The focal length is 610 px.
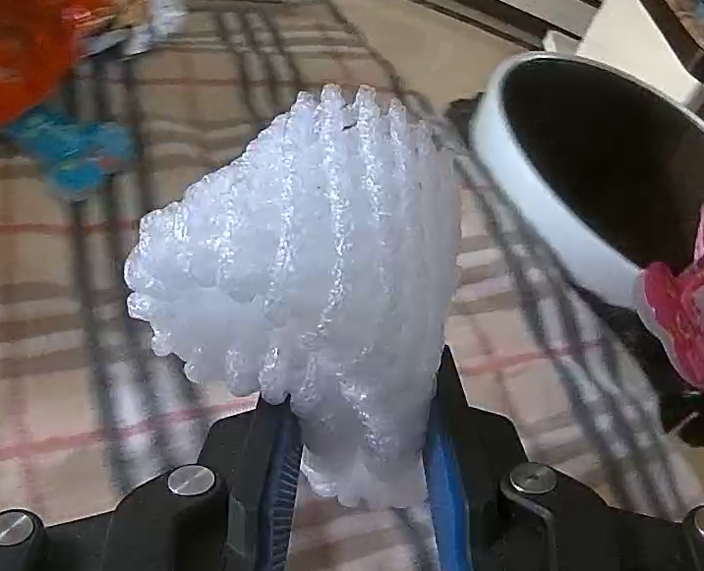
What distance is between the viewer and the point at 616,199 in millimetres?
399

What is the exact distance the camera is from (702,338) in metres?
0.142

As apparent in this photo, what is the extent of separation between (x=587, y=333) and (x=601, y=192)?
0.700 ft

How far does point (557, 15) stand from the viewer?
1531mm

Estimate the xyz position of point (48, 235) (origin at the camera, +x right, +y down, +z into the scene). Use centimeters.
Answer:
(-10.3, -1.5, 18.7)

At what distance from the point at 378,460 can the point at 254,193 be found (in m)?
0.050

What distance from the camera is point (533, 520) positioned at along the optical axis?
7.5 centimetres

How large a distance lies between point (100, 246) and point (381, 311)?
0.139m

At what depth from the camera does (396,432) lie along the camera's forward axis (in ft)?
0.319

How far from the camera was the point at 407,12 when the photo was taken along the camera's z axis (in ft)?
4.975

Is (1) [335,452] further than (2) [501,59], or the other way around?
(2) [501,59]

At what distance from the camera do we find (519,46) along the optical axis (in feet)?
5.166

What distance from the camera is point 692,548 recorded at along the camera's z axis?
64 mm

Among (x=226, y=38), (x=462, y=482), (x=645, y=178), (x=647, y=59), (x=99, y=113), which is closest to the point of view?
(x=462, y=482)

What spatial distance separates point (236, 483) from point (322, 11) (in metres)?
0.317

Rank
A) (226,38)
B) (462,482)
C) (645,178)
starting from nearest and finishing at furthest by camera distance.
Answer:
(462,482) < (226,38) < (645,178)

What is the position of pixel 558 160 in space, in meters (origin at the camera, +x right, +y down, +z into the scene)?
(0.141, -0.083, 0.388)

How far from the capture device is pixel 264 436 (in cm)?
9.2

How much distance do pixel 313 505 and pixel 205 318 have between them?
0.309 ft

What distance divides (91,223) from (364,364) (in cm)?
14.4

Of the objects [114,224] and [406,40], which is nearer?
[114,224]

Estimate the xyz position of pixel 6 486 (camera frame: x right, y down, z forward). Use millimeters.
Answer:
(-93, 57, 139)
